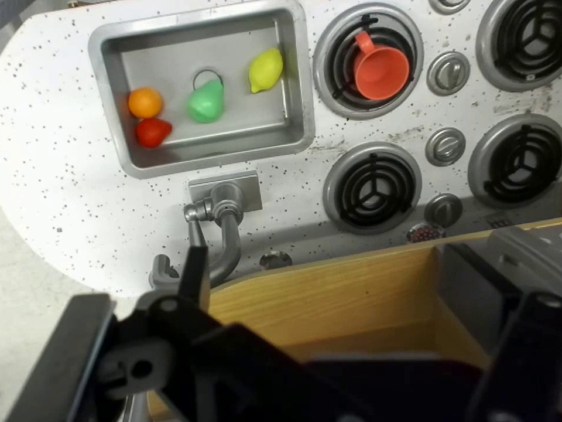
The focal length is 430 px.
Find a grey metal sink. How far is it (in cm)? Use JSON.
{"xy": [237, 50], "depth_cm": 55.2}
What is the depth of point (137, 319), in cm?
11.4
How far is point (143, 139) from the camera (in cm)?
55.2
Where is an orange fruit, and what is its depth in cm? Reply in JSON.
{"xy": [144, 102], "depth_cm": 53.9}
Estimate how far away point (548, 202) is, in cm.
60.4
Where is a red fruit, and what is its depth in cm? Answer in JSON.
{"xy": [153, 132], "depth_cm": 54.8}
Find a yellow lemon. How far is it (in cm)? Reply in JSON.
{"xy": [266, 70], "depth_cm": 53.3}
